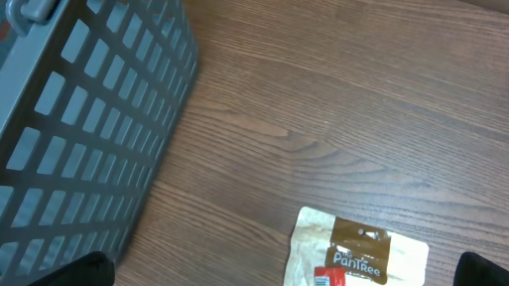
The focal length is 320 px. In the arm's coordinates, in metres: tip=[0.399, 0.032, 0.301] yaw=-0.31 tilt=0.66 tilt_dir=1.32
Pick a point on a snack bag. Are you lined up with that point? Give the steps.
Snack bag: pixel (357, 264)
Going straight down, the gripper lands at: (289, 235)
Offset right in the image ≈ 0.077 m
Offset up in the image ≈ -0.030 m
Image right, in the arm's axes = (cos(yaw), sin(yaw)) = (cos(-0.31), sin(-0.31)) = (0.952, -0.305)
Image up, in the arm's axes = (-sin(yaw), cos(yaw)) = (0.305, 0.952)
Move = offset right × image right + offset up × image up = 0.077 × (0.952, -0.305) + (-0.030) × (0.305, 0.952) = (0.064, -0.052) m
Goal = tip + move = (0.399, 0.032) + (0.064, -0.052) = (0.463, -0.020) m
Distance to move = √(0.064² + (-0.052)²) = 0.082 m
Lined up (within 0.02 m)? 0.082 ≥ 0.02, so no
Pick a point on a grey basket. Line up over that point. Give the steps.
Grey basket: pixel (63, 146)
Going straight down, the gripper lands at: (289, 235)
Offset right in the image ≈ -0.149 m
Offset up in the image ≈ 0.063 m
Image right, in the arm's axes = (cos(yaw), sin(yaw)) = (cos(-0.31), sin(-0.31)) = (0.952, -0.305)
Image up, in the arm's axes = (-sin(yaw), cos(yaw)) = (0.305, 0.952)
Move = offset right × image right + offset up × image up = -0.149 × (0.952, -0.305) + 0.063 × (0.305, 0.952) = (-0.123, 0.105) m
Goal = tip + move = (0.399, 0.032) + (-0.123, 0.105) = (0.276, 0.137) m
Distance to move = √((-0.123)² + 0.105²) = 0.162 m
Lined up before the move (within 0.02 m)? 0.162 ≥ 0.02, so no
